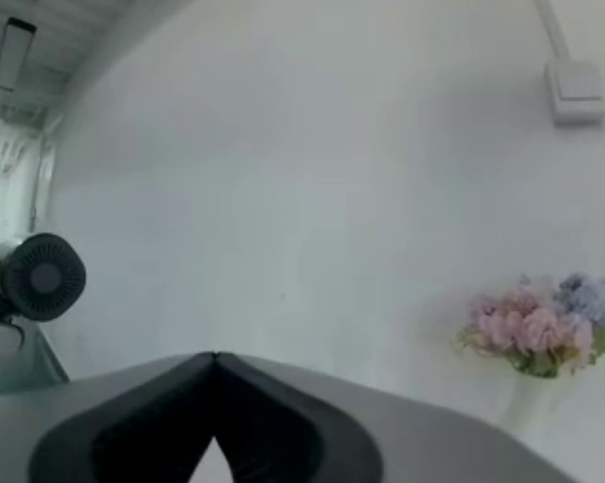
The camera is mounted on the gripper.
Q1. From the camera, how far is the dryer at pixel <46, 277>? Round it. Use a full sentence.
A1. From where the picture was taken, the dryer at pixel <46, 277> is about 17 cm away.

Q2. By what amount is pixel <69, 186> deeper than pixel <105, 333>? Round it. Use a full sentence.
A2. Relative to the camera, pixel <69, 186> is deeper than pixel <105, 333> by 54 cm.

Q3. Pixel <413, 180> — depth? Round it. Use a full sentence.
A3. Pixel <413, 180> has a depth from the camera of 51 cm.

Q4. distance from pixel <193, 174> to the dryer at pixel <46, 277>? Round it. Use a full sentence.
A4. distance from pixel <193, 174> to the dryer at pixel <46, 277> is roughly 70 cm

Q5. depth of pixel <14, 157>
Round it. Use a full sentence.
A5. The camera sees pixel <14, 157> at a depth of 331 cm.

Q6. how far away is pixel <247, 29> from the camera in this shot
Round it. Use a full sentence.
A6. Pixel <247, 29> is at a depth of 75 cm.

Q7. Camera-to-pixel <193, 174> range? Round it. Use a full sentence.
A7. By my estimate, pixel <193, 174> is 82 cm from the camera.

